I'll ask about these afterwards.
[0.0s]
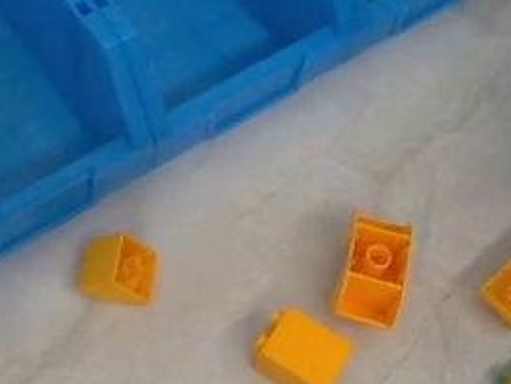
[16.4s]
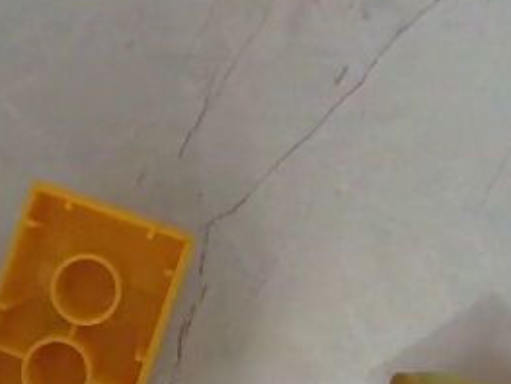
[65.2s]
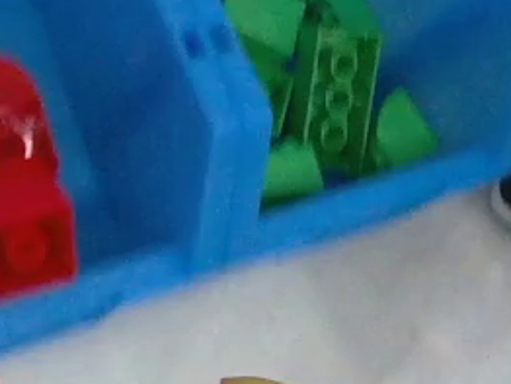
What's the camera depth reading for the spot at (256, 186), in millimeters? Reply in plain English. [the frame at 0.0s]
I'd estimate 497 mm.

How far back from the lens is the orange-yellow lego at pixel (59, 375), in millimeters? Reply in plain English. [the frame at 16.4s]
Somewhere near 140 mm.

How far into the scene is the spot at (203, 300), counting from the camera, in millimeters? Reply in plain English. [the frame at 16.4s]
162 mm or so.

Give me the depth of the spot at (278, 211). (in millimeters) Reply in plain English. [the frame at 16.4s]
I'd say 165 mm.

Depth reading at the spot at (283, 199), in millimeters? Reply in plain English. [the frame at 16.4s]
The spot at (283, 199) sits about 165 mm away.

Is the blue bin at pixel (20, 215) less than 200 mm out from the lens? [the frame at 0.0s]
No

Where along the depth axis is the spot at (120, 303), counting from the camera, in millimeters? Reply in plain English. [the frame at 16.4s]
Its depth is about 140 mm.

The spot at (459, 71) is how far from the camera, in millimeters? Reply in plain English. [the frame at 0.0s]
Its depth is about 563 mm.

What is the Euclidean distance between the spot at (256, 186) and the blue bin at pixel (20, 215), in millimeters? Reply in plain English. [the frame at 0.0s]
Best guess: 156 mm.

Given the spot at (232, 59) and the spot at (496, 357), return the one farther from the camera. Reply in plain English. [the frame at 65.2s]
The spot at (496, 357).

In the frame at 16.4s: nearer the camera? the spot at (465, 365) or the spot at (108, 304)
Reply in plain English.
The spot at (108, 304), I think.

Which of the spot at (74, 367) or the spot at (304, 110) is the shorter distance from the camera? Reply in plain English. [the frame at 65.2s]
That would be the spot at (74, 367).

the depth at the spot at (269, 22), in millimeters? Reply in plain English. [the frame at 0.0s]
The camera is 548 mm from the spot at (269, 22).

